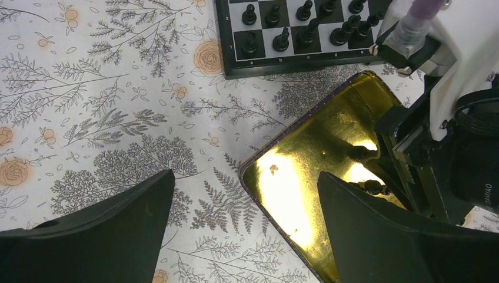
is the board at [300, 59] left of the jaws No
is the floral cloth at [123, 108] left of the jaws Yes
Robot self-check: advance 88 mm in gripper direction; still short of the floral cloth at [123, 108]? Yes
